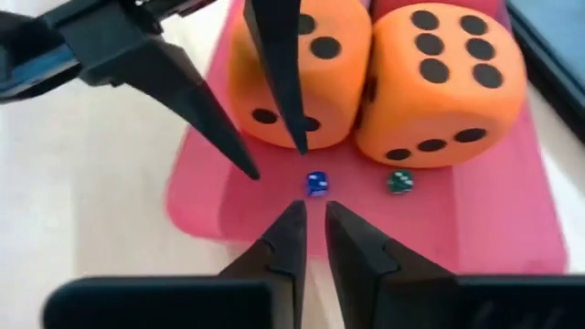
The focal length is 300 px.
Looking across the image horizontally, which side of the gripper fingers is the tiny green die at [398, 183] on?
Right.
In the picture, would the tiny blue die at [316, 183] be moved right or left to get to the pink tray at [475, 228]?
Right.
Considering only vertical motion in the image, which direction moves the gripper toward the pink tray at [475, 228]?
Down.
